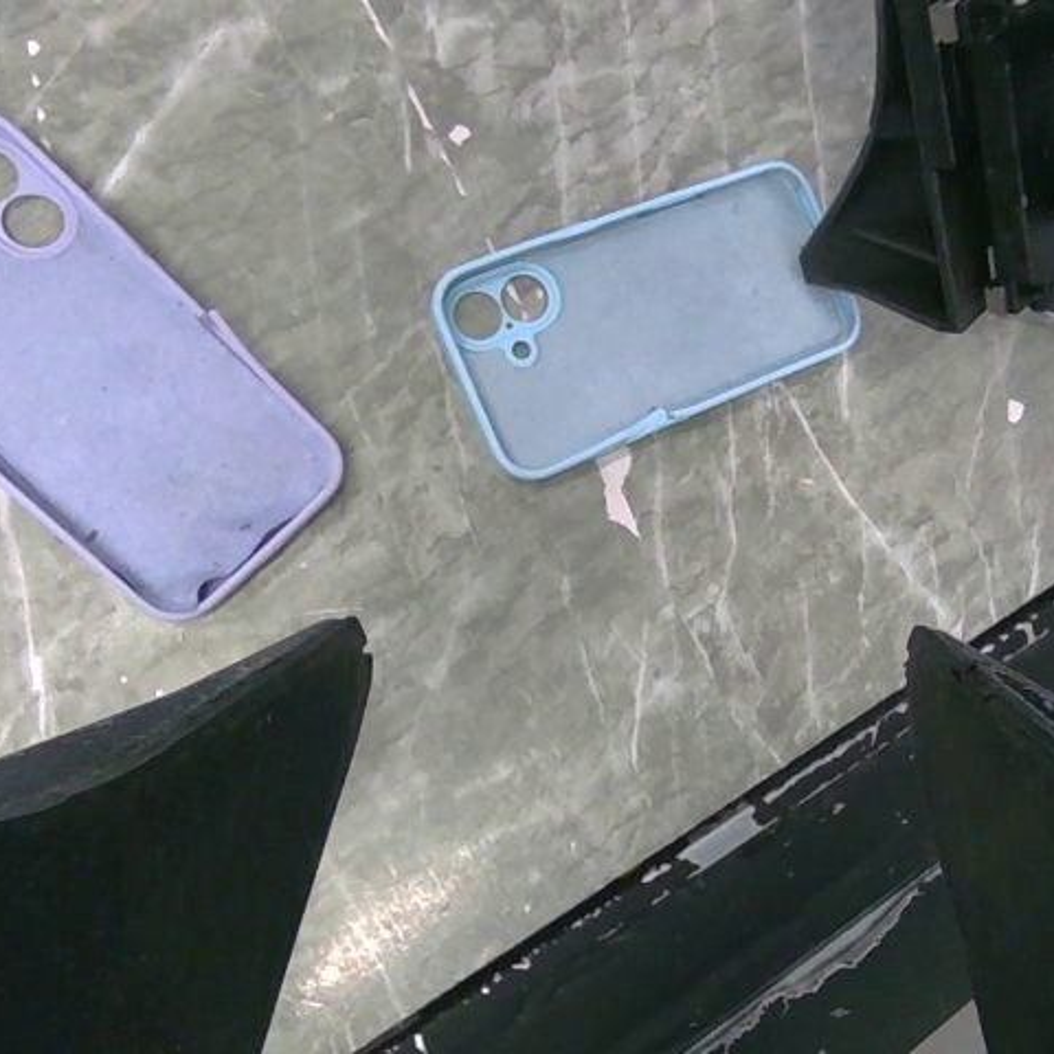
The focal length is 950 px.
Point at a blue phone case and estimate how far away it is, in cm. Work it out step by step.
Location: (629, 319)
Edges: (608, 216), (686, 419)
Size in pixels = √((686 − 608)² + (419 − 216)²) = 217 px
True size ≈ 7.9 cm
Depth = focal length × true size ÷ size in pixels = 950 × 7.9 ÷ 217 = 34.6 cm
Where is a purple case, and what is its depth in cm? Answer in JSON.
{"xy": [93, 385], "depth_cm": 28.3}
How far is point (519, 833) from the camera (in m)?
0.321
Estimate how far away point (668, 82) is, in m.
0.354
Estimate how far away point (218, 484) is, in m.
0.293
